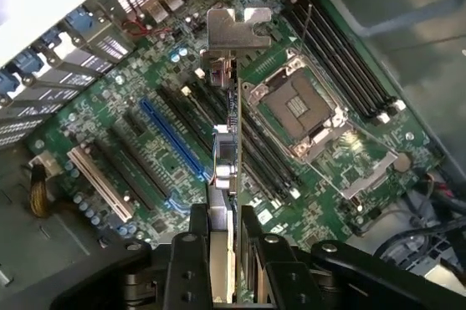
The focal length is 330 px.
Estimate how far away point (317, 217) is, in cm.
33.2
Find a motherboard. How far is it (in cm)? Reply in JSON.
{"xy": [335, 146], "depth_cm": 33.0}
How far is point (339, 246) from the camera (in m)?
0.103
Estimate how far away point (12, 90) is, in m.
0.203
